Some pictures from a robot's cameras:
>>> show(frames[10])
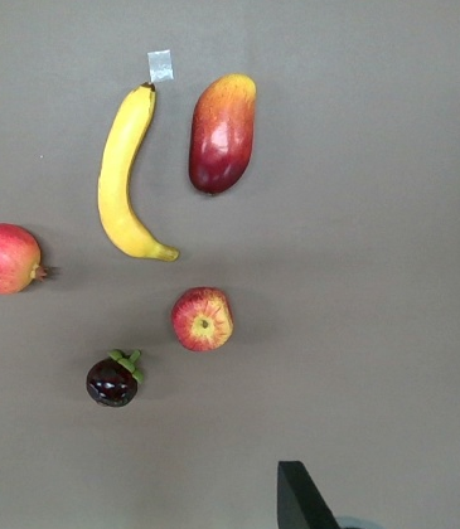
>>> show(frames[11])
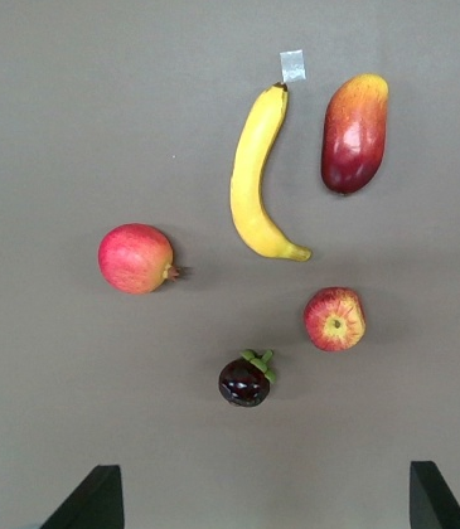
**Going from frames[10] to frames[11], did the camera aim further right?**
no

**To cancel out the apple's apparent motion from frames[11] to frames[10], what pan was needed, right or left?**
left

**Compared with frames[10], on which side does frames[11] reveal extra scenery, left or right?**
left

